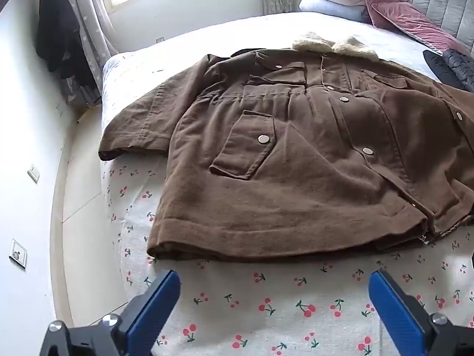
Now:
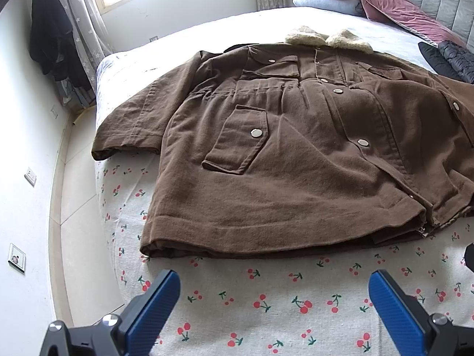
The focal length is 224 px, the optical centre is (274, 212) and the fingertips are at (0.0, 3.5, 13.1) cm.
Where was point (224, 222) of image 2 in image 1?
[232, 226]
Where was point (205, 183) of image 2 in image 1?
[213, 187]
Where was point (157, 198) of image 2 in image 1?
[166, 201]
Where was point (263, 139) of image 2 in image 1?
[270, 145]
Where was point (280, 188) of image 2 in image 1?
[287, 194]
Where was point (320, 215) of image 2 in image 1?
[325, 222]
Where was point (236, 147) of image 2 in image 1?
[243, 152]
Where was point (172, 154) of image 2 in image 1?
[180, 157]
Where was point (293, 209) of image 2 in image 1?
[299, 215]
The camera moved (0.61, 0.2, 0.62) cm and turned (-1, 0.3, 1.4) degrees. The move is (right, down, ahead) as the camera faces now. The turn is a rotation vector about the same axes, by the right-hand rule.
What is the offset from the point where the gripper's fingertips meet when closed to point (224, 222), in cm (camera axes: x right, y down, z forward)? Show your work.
Match in image 1: (232, 226)
Lens distortion: small
With the camera's turn undone = (232, 226) rotated by (1, -0.3, -1.4) degrees = (231, 223)
Parallax in x = 231 − 224 = 7 px, too small to triangulate
Depth ≈ 22.9 cm
Right of the camera = (x − centre x) × depth ÷ focal length = (224 − 274) × 22.9 ÷ 224 = -5.1 cm
Down from the camera = (y − centre y) × depth ÷ focal length = (222 − 212) × 22.9 ÷ 224 = 1.0 cm
Offset = (right, down, depth) − fingertips = (-5.1, 1.0, 22.9) − (0.0, 3.5, 13.1) = (-5.1, -2.5, 9.8) cm
Between the fingers? no
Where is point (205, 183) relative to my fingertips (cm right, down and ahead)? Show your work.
Match in image 1: (213, 187)
Lens distortion: small
With the camera's turn undone = (213, 187) rotated by (1, -0.3, -1.4) degrees = (211, 185)
Parallax in x = 211 − 205 = 6 px, too small to triangulate
Depth ≈ 26.3 cm
Right of the camera ≈ -8.4 cm
Down from the camera ≈ -3.6 cm
Offset = (right, down, depth) − fingertips = (-8.4, -3.6, 26.3) − (0.0, 3.5, 13.1) = (-8.4, -7.1, 13.2) cm
Between the fingers? no
